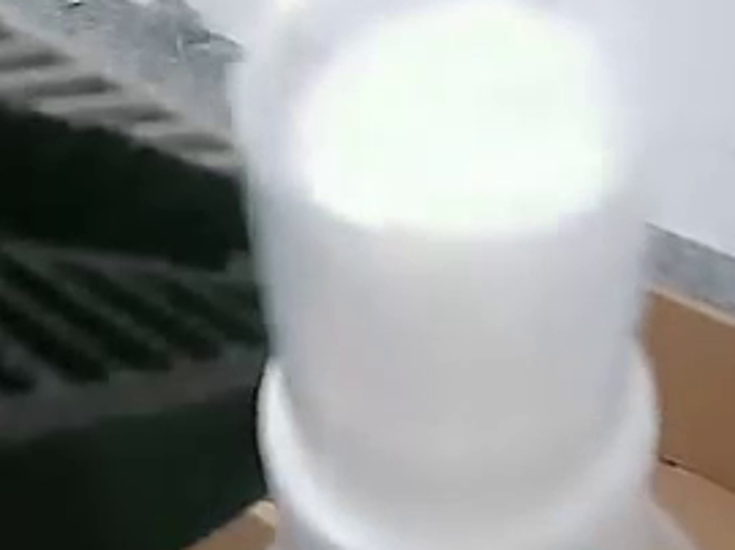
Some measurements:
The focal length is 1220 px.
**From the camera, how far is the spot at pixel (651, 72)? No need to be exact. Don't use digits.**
fifty centimetres

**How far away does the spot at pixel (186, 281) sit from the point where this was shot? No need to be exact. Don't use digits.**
nine centimetres

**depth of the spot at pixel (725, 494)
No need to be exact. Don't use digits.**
thirty-five centimetres

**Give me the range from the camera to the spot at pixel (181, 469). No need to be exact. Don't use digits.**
eight centimetres

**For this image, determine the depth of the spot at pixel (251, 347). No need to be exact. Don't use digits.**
nine centimetres

